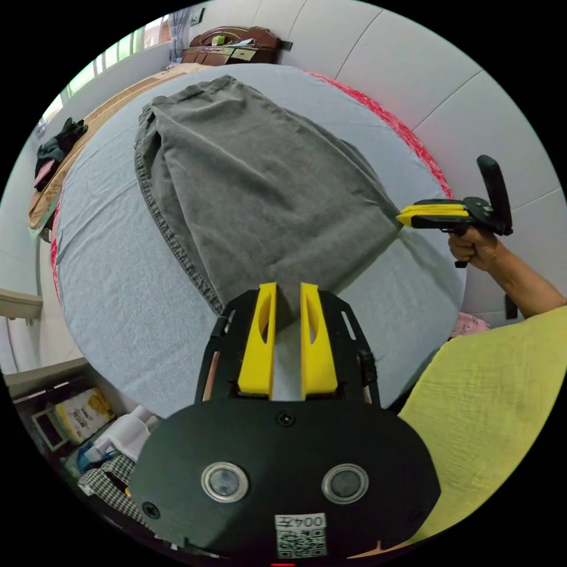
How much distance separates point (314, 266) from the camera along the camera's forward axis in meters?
0.264

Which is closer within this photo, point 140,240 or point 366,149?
point 140,240

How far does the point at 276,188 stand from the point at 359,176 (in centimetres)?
19.6

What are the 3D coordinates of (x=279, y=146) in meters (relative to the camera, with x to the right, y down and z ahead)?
(-0.014, -0.309, 0.283)

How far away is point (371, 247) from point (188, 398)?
1.397 feet

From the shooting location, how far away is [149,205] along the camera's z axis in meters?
0.203

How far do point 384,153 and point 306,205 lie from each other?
0.472 m

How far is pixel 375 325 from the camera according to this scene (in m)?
0.297

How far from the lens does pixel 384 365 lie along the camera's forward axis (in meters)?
0.292

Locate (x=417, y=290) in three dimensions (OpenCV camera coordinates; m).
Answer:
(0.330, 0.002, 0.341)

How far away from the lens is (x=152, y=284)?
0.217 m

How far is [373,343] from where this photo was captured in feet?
0.954

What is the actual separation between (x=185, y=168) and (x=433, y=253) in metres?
0.663

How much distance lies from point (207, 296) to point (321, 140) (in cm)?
40.5

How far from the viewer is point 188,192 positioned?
0.709ft

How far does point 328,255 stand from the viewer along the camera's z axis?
0.898 ft

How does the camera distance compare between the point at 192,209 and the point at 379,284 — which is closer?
the point at 192,209

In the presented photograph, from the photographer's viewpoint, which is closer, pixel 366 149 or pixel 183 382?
pixel 183 382

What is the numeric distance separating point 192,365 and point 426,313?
0.532m

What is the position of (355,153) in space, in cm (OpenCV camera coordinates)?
(17.4, -33.9, 31.0)

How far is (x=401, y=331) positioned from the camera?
0.313 meters
